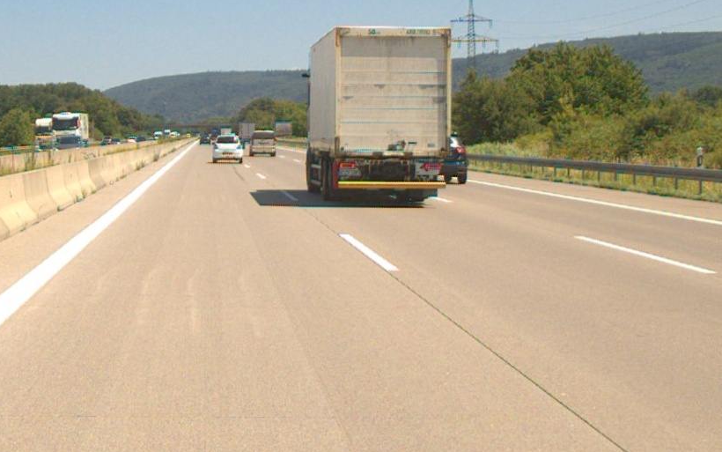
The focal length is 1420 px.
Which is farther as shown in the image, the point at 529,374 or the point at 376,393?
the point at 529,374

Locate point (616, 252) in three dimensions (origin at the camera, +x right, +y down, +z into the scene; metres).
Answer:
(3.41, 0.33, 19.57)

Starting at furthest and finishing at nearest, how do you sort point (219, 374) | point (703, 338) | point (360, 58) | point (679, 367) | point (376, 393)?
1. point (360, 58)
2. point (703, 338)
3. point (679, 367)
4. point (219, 374)
5. point (376, 393)

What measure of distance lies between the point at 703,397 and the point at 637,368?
40.8 inches

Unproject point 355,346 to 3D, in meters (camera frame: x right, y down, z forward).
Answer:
(-0.05, 0.84, 10.58)

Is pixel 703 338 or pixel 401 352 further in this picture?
pixel 703 338

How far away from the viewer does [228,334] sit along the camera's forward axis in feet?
36.3

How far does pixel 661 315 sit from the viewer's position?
12.7 metres

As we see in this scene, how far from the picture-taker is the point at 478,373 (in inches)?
377

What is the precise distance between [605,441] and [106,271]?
9.45m

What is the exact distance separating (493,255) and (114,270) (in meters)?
5.45

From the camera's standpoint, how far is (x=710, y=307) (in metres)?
13.3

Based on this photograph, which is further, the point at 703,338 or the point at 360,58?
the point at 360,58

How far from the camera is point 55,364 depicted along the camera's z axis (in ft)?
31.0

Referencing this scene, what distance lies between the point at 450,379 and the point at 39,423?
9.30 ft

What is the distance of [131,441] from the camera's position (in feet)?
23.6

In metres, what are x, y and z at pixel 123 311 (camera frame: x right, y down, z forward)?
(-2.07, 0.71, 12.39)

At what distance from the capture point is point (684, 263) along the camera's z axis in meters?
18.0

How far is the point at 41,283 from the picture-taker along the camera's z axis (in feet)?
48.0

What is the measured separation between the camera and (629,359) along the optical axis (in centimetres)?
1025

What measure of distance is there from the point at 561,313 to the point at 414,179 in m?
18.9

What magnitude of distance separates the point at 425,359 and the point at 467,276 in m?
6.02

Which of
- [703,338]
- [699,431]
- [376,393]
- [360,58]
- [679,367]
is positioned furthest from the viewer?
[360,58]
